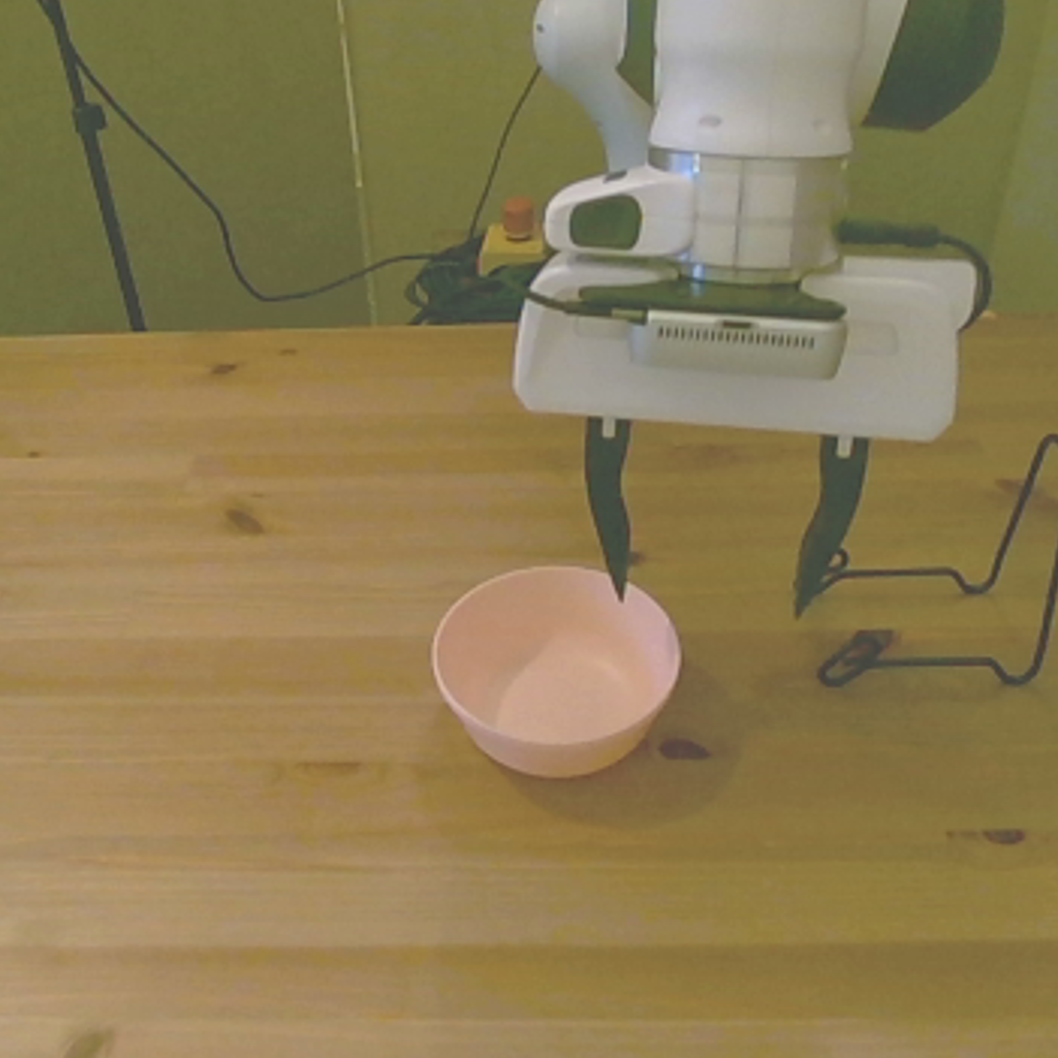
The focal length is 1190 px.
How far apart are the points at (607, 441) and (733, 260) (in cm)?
11.4
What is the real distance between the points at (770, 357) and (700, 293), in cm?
4.4
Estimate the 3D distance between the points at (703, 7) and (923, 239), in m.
0.14
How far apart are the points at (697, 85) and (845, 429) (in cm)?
16.6
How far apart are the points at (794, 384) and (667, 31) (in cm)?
16.2
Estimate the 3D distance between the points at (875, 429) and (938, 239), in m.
0.09
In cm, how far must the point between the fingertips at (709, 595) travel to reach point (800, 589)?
4.5
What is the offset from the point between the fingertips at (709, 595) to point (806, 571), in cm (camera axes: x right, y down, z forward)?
4.1, -1.5, -2.6
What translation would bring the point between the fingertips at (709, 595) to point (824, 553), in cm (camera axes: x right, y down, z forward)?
4.8, -2.5, -3.1
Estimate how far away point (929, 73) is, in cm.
54.6
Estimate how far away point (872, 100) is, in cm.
56.1
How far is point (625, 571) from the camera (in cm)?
58.4
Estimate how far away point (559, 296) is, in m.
0.54
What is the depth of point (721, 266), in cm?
49.7
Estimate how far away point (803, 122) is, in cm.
48.0
